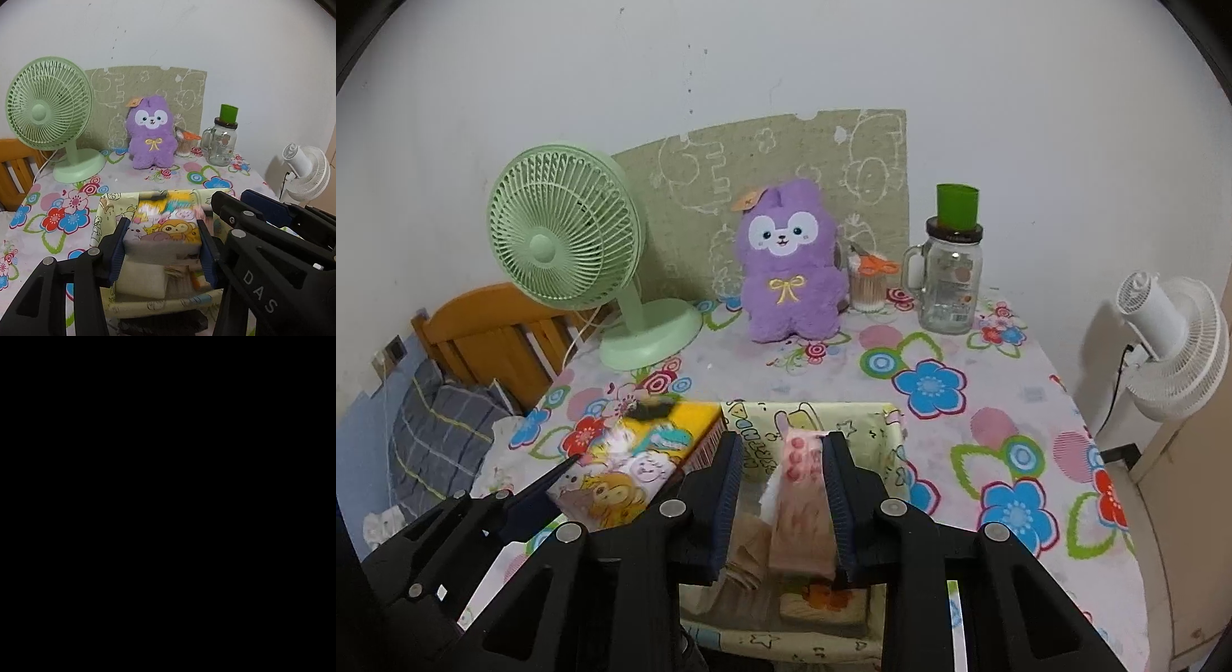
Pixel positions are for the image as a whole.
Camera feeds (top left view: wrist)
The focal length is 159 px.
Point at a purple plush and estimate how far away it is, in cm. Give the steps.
Location: (151, 134)
Endpoints: (128, 135), (174, 130)
Size in pixels = √((174 − 128)² + (135 − 130)²) = 46 px
Real size ≈ 13.2 cm
Distance from the camera = focal length × real size ÷ size in pixels = 159 × 13.2 ÷ 46 = 45.6 cm
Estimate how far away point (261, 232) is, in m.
0.063
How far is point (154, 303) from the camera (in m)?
0.108
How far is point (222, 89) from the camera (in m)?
0.468
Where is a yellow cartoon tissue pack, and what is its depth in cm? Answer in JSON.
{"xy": [169, 230], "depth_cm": 10.0}
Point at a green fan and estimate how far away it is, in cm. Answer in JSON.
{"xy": [48, 103], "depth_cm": 22.2}
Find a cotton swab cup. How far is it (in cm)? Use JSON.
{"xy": [185, 144], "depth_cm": 49.3}
